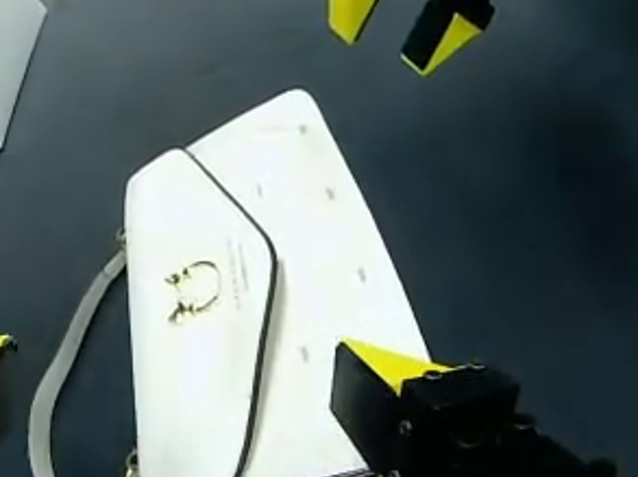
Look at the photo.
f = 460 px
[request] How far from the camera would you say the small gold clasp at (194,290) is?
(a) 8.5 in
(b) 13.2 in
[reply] (a) 8.5 in
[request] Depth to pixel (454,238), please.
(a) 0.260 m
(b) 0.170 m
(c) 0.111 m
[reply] (a) 0.260 m
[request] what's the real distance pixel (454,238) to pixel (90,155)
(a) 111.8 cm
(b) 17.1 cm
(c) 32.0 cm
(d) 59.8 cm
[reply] (c) 32.0 cm
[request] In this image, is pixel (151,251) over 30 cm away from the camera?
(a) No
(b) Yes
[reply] (a) No
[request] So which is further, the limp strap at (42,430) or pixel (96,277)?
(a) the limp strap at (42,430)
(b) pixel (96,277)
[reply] (b) pixel (96,277)
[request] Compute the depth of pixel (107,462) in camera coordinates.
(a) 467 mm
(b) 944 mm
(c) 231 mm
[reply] (c) 231 mm
